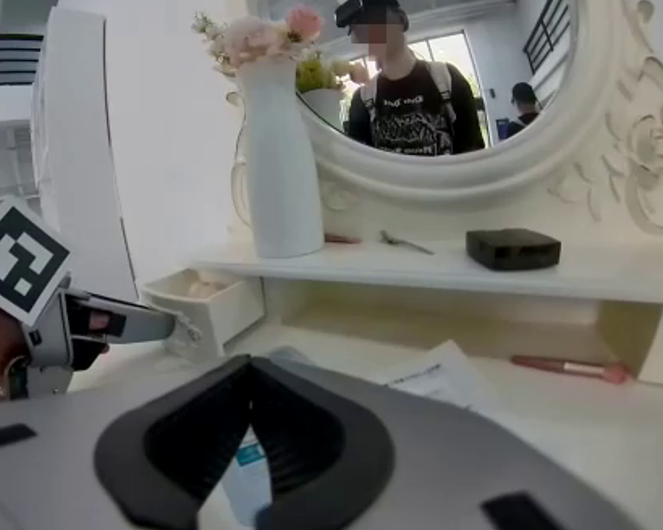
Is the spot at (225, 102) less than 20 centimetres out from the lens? No.
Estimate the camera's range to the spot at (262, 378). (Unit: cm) 9.1
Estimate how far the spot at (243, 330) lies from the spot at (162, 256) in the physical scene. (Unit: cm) 52.6
